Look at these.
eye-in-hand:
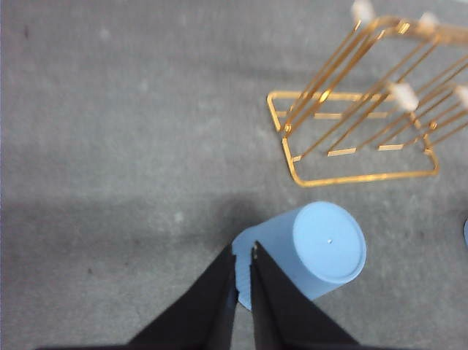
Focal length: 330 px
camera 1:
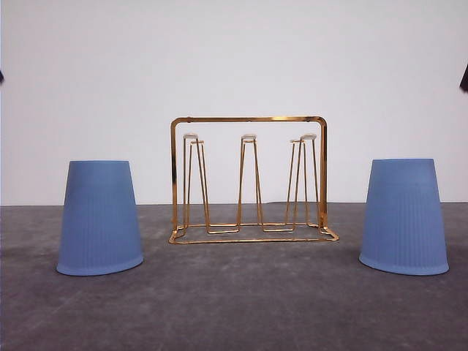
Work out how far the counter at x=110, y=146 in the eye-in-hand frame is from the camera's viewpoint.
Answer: around 32.5 centimetres
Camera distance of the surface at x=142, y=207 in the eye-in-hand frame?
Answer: around 30.9 centimetres
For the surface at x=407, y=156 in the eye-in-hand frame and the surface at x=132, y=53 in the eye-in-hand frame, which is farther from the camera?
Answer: the surface at x=407, y=156 in the eye-in-hand frame
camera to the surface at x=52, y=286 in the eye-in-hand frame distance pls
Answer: around 25.9 centimetres
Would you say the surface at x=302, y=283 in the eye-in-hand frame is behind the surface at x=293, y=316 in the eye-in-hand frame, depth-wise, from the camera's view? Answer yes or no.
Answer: yes
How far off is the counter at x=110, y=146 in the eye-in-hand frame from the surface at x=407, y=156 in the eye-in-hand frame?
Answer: around 37.9 centimetres
